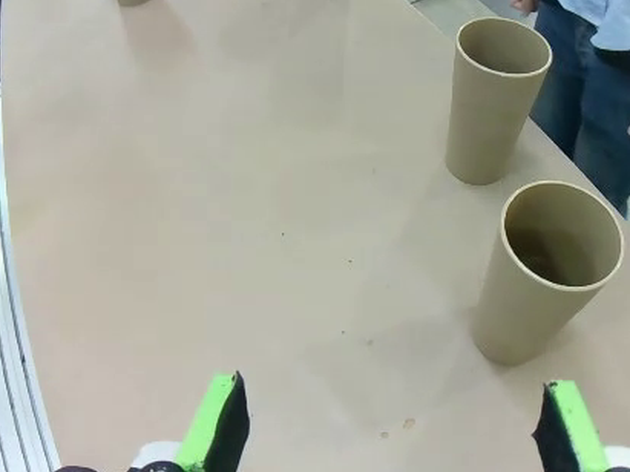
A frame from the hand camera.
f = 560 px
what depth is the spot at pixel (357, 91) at Approx. 25.2 inches
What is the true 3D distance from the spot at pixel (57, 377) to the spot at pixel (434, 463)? Approx. 13.5 inches
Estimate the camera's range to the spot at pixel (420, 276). Approx. 19.6 inches
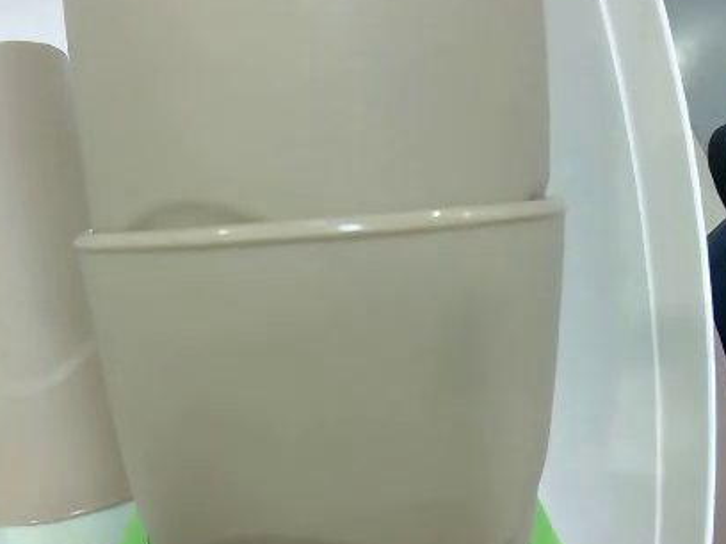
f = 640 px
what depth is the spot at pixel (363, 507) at Approx. 2.8 inches
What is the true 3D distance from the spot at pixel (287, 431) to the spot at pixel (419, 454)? Approx. 0.6 inches
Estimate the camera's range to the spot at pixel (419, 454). Approx. 2.7 inches
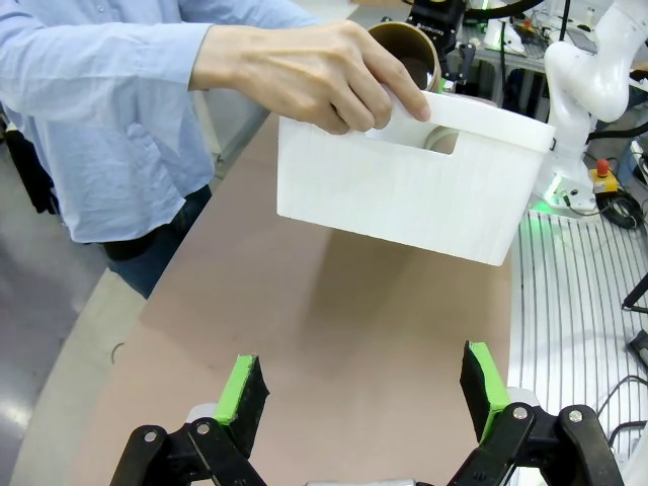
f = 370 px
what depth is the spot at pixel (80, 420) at Approx. 49.3 inches
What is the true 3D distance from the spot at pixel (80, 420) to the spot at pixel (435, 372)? Approx. 62.2 inches
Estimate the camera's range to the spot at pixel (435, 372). Approx. 18.9 inches
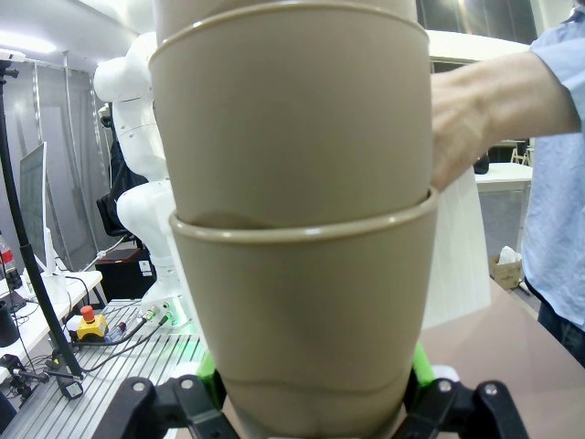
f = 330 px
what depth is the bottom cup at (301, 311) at Approx. 2.6 inches
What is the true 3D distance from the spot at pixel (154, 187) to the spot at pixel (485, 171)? Approx. 75.1 inches
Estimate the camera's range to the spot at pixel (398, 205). Approx. 2.5 inches
